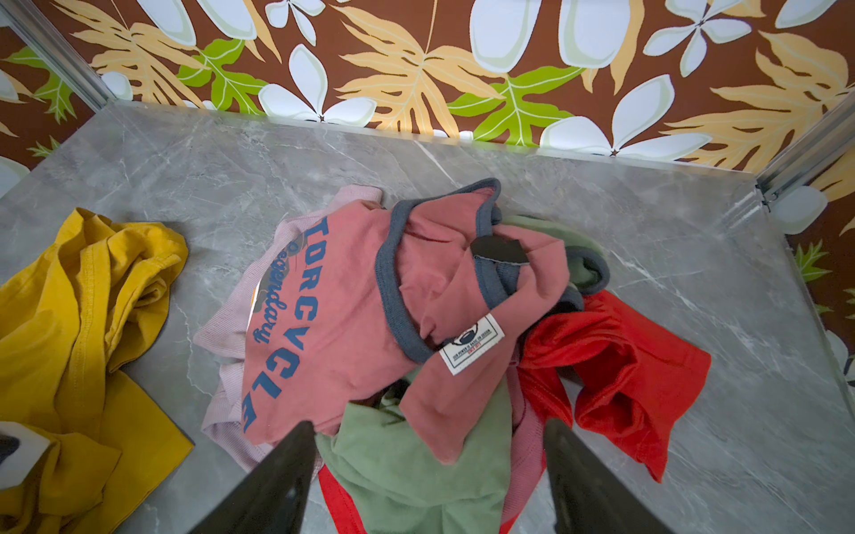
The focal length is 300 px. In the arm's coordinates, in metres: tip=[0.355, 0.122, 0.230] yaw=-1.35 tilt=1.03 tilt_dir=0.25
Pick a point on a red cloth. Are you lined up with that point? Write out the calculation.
Red cloth: at (339, 503)
Spot straight below the gripper: (432, 452)
Gap right in the image ≈ -0.084 m
Gap up in the image ≈ -0.031 m
Image right, in the arm's axes = (cos(yaw), sin(yaw)) = (cos(-1.35), sin(-1.35)) = (0.219, -0.976)
Image up, in the arm's axes = (-sin(yaw), cos(yaw)) = (0.976, 0.219)
Move = gap right * image right + gap up * image up = -0.084 * (0.219, -0.976) + (-0.031) * (0.976, 0.219) = (-0.049, 0.075) m
New position = tip + move = (0.355, 0.122) + (-0.049, 0.075) = (0.306, 0.197) m
Length of the move = sqrt((-0.049)^2 + 0.075^2) = 0.090 m
Lined up (within 0.02 m)? 0.090 >= 0.02, so no
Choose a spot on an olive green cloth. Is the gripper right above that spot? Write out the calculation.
Olive green cloth: at (411, 494)
Spot straight below the gripper: (432, 452)
Gap right in the image ≈ -0.016 m
Gap up in the image ≈ -0.021 m
Image right, in the arm's axes = (cos(yaw), sin(yaw)) = (cos(-1.35), sin(-1.35)) = (0.219, -0.976)
Image up, in the arm's axes = (-sin(yaw), cos(yaw)) = (0.976, 0.219)
Move = gap right * image right + gap up * image up = -0.016 * (0.219, -0.976) + (-0.021) * (0.976, 0.219) = (-0.024, 0.011) m
New position = tip + move = (0.355, 0.122) + (-0.024, 0.011) = (0.331, 0.133) m
Length of the move = sqrt((-0.024)^2 + 0.011^2) = 0.026 m
Lined up (within 0.02 m)? 0.026 >= 0.02, so no
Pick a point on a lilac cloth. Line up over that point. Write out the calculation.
Lilac cloth: at (221, 336)
Spot straight below the gripper: (432, 452)
Gap right in the image ≈ -0.236 m
Gap up in the image ≈ 0.110 m
Image right, in the arm's axes = (cos(yaw), sin(yaw)) = (cos(-1.35), sin(-1.35)) = (0.219, -0.976)
Image up, in the arm's axes = (-sin(yaw), cos(yaw)) = (0.976, 0.219)
Move = gap right * image right + gap up * image up = -0.236 * (0.219, -0.976) + 0.110 * (0.976, 0.219) = (0.056, 0.254) m
New position = tip + move = (0.355, 0.122) + (0.056, 0.254) = (0.411, 0.376) m
Length of the move = sqrt(0.056^2 + 0.254^2) = 0.260 m
Lined up before moving (within 0.02 m)? 0.260 >= 0.02, so no
